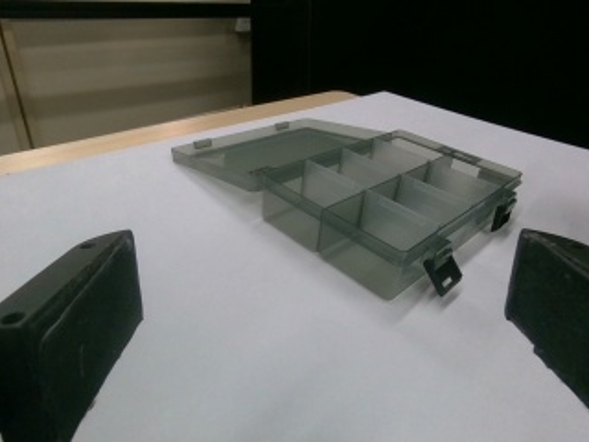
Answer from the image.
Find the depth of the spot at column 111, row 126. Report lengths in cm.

156.3 centimeters.

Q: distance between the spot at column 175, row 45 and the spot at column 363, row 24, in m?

0.791 meters.

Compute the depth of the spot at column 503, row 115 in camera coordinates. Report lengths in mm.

1044 millimeters.

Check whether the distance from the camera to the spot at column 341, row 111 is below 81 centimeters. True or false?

True.

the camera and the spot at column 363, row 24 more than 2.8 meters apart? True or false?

False.

